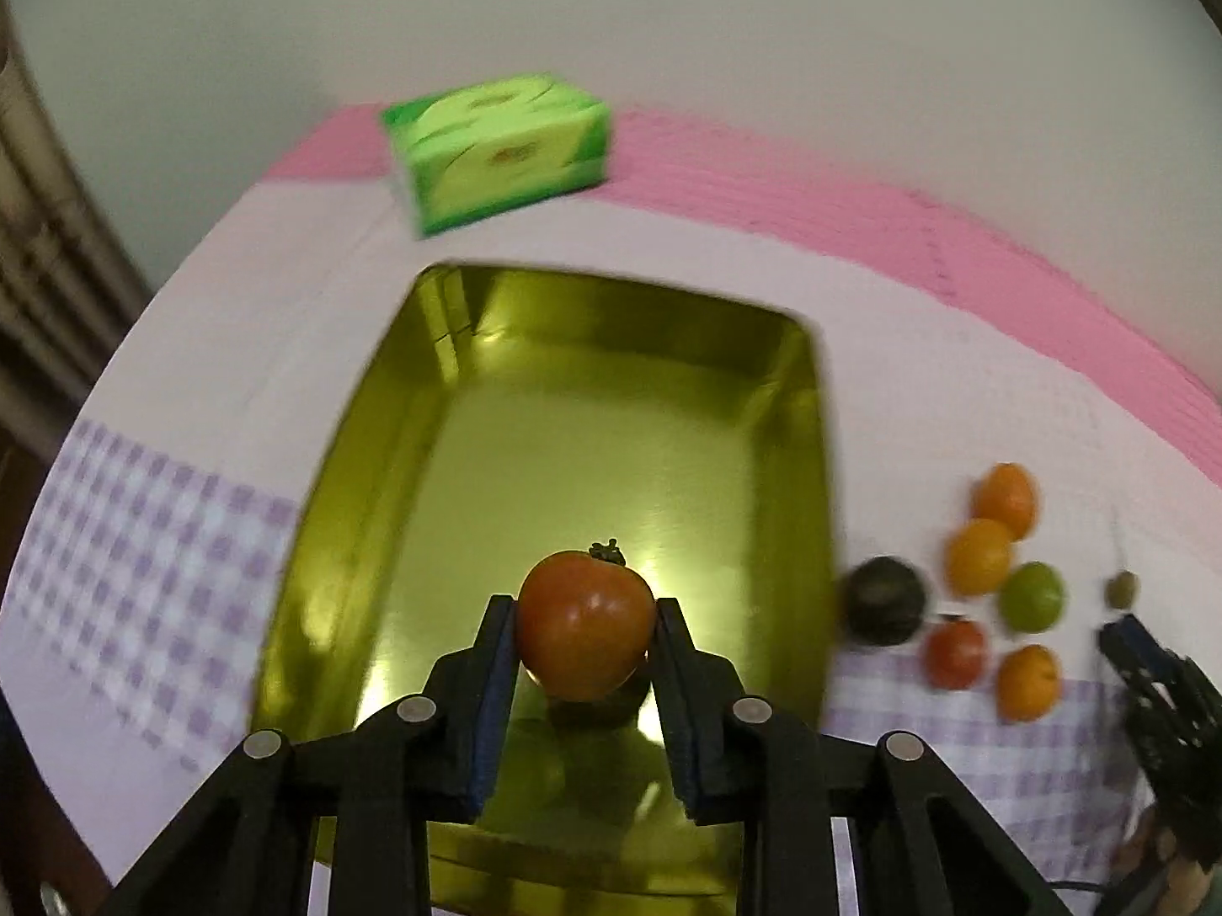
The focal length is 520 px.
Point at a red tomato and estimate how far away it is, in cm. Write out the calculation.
Pixel: (584, 626)
Edge pixels: (516, 608), (646, 651)
Size in pixels = √((646 − 516)² + (651 − 608)²) = 137 px
Physical size ≈ 2.9 cm
Depth = focal length × physical size ÷ size in pixels = 520 × 2.9 ÷ 137 = 11.0 cm
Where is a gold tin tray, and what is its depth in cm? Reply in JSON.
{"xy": [445, 428], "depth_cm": 22.5}
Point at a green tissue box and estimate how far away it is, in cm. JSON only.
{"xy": [495, 151], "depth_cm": 25.6}
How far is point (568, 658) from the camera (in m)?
0.103
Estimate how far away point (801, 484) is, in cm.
19.5
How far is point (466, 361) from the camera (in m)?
0.241
